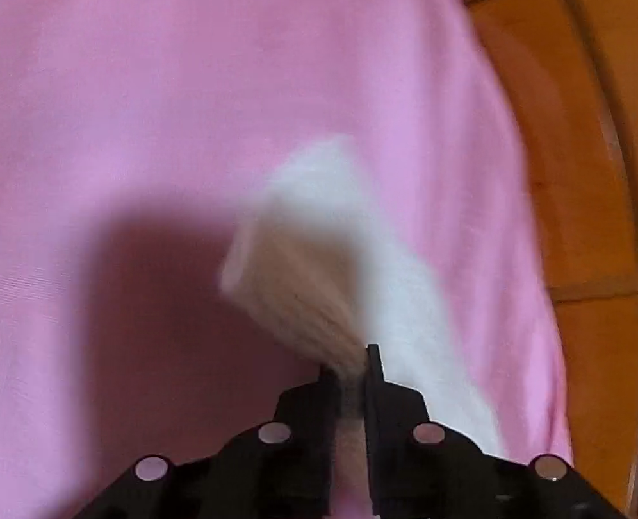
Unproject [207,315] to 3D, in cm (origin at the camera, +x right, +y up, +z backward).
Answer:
(-3.0, -1.5, -10.1)

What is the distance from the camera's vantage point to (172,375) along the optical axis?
0.300 ft

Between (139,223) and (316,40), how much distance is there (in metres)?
0.108

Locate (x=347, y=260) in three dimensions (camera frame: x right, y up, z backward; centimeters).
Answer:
(1.0, 0.0, -13.8)

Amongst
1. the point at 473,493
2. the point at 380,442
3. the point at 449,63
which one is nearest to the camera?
the point at 473,493

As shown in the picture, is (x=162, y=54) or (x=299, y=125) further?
(x=299, y=125)

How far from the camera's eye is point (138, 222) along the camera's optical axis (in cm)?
9.0

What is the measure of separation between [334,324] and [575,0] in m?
0.482

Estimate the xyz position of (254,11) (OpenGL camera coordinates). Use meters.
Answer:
(-0.025, 0.090, -0.123)

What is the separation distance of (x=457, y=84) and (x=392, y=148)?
125 mm

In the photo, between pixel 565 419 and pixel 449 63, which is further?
pixel 565 419

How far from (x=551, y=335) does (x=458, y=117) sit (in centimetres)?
27.7

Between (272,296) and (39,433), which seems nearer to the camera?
(39,433)

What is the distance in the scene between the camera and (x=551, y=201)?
402mm

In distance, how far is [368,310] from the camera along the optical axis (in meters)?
0.141

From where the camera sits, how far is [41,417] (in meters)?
0.066

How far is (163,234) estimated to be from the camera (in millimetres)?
95

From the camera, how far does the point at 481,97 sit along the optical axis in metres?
0.290

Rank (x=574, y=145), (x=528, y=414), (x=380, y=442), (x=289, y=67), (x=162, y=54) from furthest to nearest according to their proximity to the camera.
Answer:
1. (x=574, y=145)
2. (x=528, y=414)
3. (x=289, y=67)
4. (x=162, y=54)
5. (x=380, y=442)

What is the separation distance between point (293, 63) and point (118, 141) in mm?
77

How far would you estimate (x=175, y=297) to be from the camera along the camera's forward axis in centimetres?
9.5

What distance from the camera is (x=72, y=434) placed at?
7.1 cm

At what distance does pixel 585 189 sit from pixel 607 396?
26.2 cm
